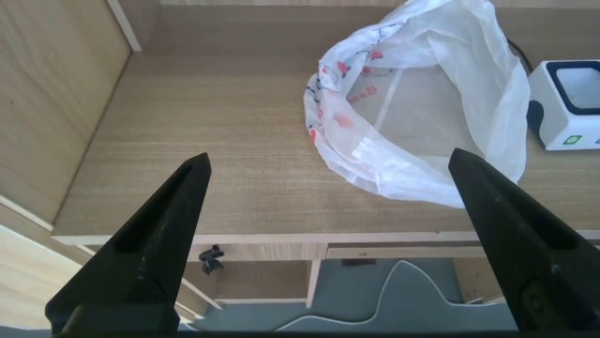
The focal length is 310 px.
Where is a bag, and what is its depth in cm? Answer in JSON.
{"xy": [417, 92], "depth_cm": 45.9}
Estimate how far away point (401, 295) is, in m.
0.973
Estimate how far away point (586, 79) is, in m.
0.406
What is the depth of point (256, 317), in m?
0.917
